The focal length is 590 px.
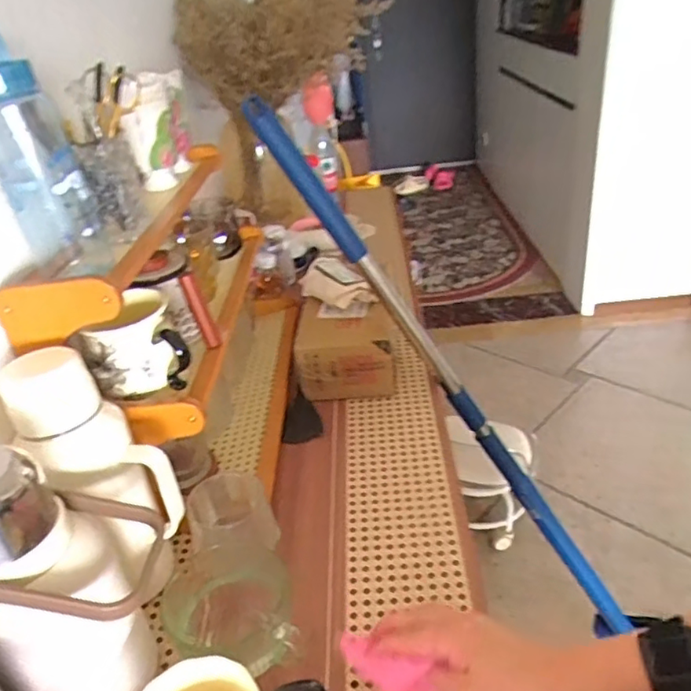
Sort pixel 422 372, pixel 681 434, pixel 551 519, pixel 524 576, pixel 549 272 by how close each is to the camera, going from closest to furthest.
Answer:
1. pixel 422 372
2. pixel 551 519
3. pixel 524 576
4. pixel 681 434
5. pixel 549 272

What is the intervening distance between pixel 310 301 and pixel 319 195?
0.20 meters

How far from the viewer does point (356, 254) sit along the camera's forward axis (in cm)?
71.0

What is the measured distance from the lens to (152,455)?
511mm

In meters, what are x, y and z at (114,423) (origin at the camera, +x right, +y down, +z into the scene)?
(-0.200, 0.068, 0.514)

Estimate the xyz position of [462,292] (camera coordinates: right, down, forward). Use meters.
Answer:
(0.454, -0.205, 2.295)

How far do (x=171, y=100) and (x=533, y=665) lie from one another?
68.4cm

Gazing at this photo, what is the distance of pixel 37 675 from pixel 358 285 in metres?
0.55

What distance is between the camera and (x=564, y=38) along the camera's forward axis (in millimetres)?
1538

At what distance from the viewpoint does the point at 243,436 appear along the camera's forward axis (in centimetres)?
73.4

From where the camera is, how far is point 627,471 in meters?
1.57

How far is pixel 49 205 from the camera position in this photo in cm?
47.3

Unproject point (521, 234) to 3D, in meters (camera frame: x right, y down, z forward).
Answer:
(0.765, -0.482, 2.576)

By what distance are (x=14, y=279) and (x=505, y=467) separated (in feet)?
2.19

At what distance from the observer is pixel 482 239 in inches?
101.12

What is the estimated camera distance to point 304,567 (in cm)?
59.8

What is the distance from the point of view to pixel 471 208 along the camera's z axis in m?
2.81

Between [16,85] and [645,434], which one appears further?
[645,434]

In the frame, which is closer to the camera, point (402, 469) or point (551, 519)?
point (402, 469)

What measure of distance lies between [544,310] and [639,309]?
365 millimetres

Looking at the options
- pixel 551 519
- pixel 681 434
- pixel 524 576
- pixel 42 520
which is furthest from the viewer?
pixel 681 434

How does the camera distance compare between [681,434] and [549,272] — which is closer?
[681,434]

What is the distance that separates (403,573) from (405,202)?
249.4 cm
